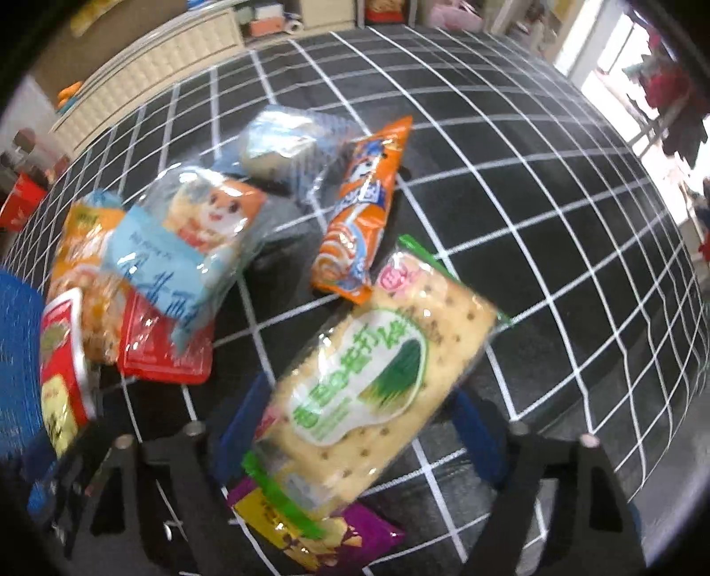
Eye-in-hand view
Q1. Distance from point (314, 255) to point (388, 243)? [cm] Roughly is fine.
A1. 4

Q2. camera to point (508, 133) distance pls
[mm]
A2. 170

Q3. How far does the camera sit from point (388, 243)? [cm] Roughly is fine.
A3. 14

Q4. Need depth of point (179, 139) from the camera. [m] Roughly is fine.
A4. 0.18

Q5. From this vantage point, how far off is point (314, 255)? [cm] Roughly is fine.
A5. 14

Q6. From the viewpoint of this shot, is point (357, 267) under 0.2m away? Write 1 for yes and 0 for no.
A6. 1

